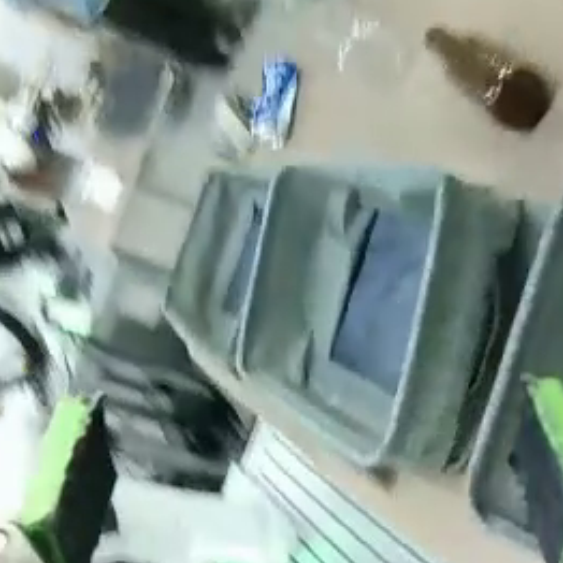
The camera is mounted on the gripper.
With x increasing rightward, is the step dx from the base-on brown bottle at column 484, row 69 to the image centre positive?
no
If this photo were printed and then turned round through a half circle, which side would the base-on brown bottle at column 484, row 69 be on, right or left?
left
